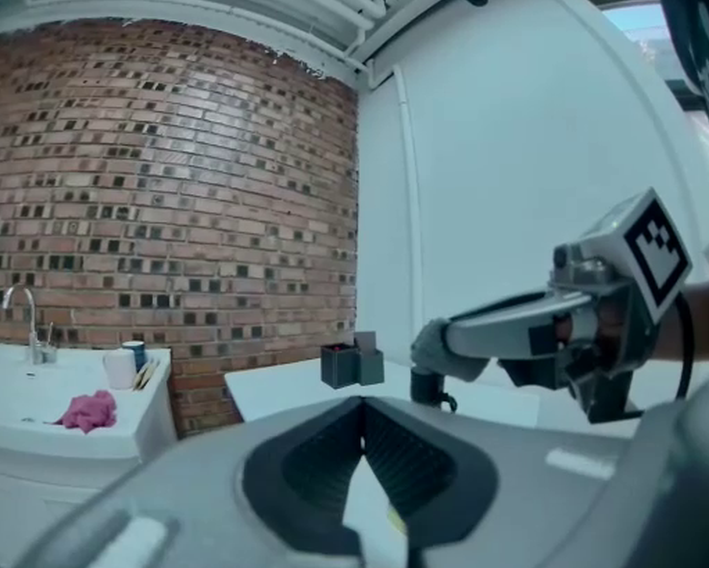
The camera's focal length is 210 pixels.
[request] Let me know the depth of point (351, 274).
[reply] 42.4 inches.
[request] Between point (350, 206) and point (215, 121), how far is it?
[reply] 29.7 inches.
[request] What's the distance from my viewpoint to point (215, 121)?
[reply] 26.0 inches.
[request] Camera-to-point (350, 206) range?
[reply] 42.9 inches.
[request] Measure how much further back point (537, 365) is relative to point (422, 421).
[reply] 2.3 inches.
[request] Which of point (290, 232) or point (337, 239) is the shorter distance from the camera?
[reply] Point (290, 232).
